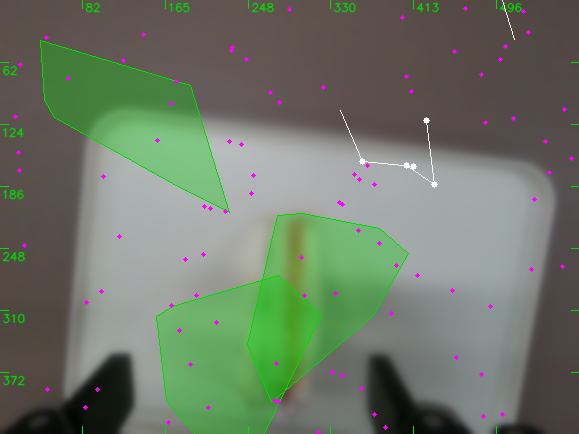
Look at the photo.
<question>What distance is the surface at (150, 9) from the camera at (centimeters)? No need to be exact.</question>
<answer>The depth is 32 centimetres.</answer>
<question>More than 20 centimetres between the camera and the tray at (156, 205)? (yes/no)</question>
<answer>Yes.</answer>
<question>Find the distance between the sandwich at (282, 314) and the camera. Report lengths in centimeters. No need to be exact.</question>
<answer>Looks like 24 centimetres.</answer>
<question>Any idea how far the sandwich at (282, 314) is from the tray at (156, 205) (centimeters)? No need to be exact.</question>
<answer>roughly 15 centimetres</answer>
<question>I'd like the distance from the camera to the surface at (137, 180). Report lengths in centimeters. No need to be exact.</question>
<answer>Looks like 32 centimetres.</answer>
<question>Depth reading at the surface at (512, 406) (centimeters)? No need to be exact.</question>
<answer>That's 33 centimetres.</answer>
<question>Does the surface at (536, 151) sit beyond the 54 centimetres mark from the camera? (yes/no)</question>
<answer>No.</answer>
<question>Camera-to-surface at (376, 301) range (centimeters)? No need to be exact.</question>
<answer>Looks like 33 centimetres.</answer>
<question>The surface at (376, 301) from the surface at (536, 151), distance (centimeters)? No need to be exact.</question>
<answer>~18 centimetres</answer>
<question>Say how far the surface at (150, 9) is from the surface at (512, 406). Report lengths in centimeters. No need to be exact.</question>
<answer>roughly 44 centimetres</answer>
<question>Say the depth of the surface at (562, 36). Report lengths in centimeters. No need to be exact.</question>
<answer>Depth: 32 centimetres.</answer>
